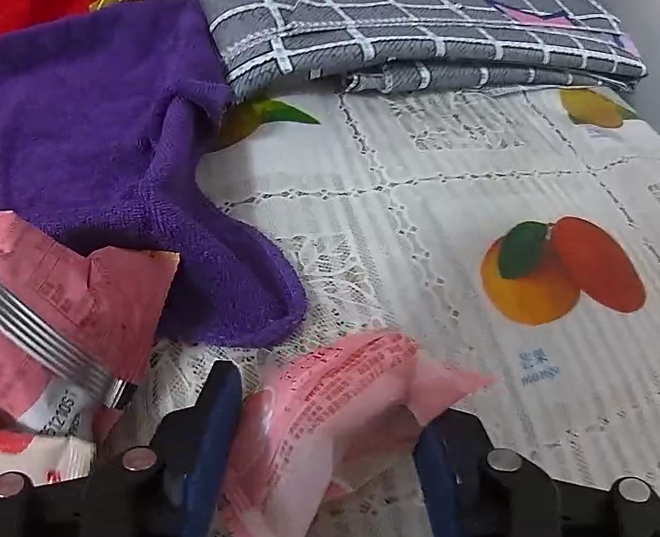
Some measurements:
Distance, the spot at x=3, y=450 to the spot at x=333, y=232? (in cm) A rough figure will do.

approx 13 cm

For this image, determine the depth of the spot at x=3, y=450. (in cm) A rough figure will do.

About 8 cm from the camera.

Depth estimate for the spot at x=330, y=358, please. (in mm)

I'd estimate 96 mm.

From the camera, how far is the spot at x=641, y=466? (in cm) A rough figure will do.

11 cm.

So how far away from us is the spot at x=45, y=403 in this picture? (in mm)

91 mm from the camera.

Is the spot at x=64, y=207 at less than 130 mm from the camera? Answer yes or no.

No

